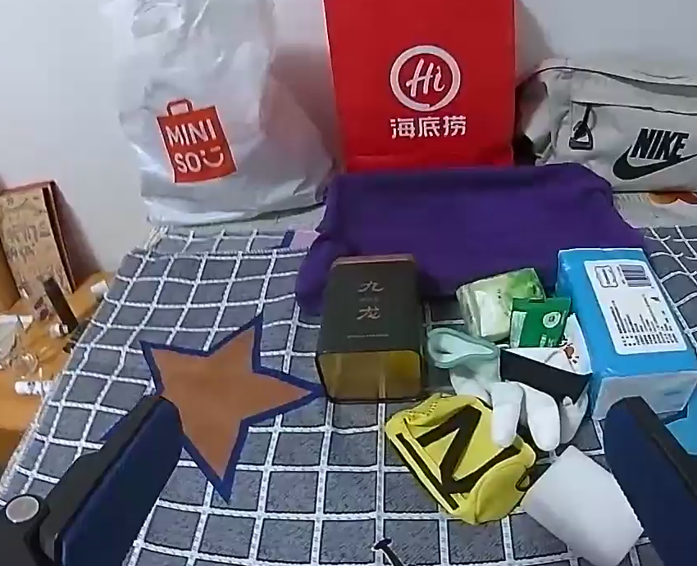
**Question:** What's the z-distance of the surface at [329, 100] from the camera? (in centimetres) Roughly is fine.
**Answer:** 70 centimetres.

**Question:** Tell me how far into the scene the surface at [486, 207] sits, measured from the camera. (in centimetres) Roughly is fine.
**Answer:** 60 centimetres.

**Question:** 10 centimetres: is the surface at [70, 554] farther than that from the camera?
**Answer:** No.

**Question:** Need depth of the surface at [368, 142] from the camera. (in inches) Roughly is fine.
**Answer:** 25 inches.

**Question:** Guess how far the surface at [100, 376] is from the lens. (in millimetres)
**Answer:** 435 millimetres.

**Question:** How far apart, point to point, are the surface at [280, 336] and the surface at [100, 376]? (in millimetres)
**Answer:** 181 millimetres.

